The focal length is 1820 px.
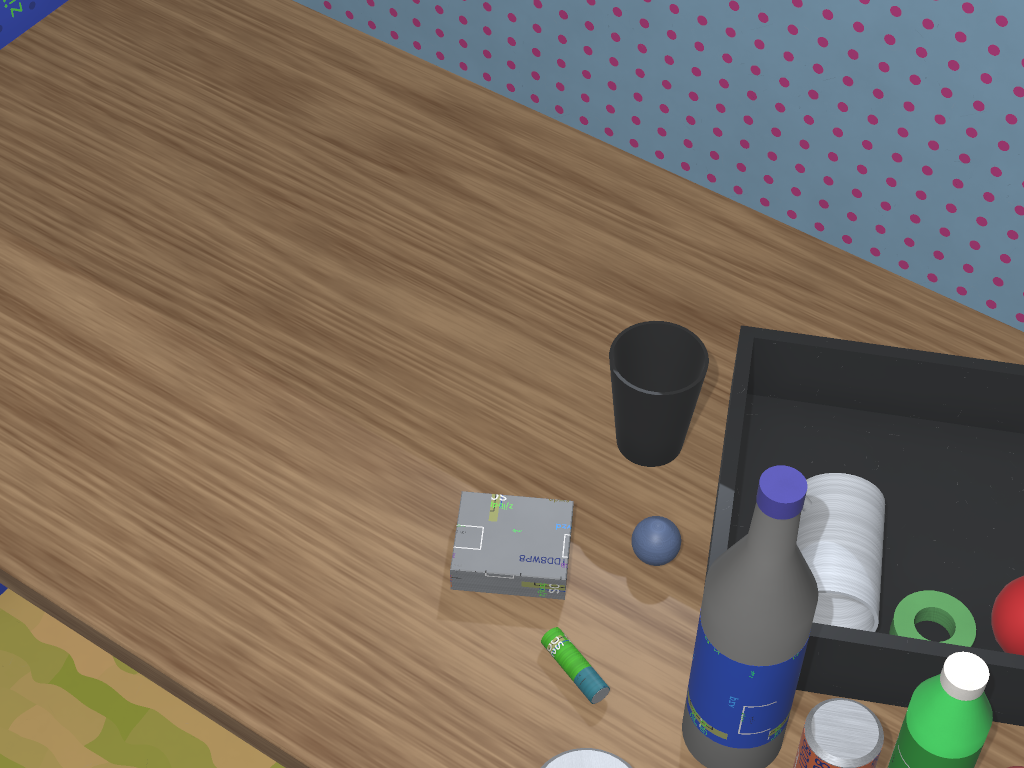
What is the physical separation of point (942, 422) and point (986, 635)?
216 millimetres

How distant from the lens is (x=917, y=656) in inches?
52.29

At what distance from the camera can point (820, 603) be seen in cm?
143.4

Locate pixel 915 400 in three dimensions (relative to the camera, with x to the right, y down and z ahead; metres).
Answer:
(0.343, 0.014, 1.548)

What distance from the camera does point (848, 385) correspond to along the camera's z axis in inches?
61.00

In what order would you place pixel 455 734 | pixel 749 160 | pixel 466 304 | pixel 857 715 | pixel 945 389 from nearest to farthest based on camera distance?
pixel 857 715 → pixel 455 734 → pixel 945 389 → pixel 466 304 → pixel 749 160

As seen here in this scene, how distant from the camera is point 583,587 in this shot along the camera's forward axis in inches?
57.03

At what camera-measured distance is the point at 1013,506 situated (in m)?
1.504

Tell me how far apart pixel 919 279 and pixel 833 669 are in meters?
0.556

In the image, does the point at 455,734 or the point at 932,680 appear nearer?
the point at 932,680

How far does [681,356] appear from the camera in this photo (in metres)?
1.505

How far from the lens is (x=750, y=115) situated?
1.779 metres

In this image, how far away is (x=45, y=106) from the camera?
5.971ft

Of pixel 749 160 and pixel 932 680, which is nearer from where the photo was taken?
pixel 932 680

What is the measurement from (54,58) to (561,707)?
914mm

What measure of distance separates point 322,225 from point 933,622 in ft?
2.211

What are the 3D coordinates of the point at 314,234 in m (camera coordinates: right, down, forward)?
(-0.185, -0.140, 1.706)
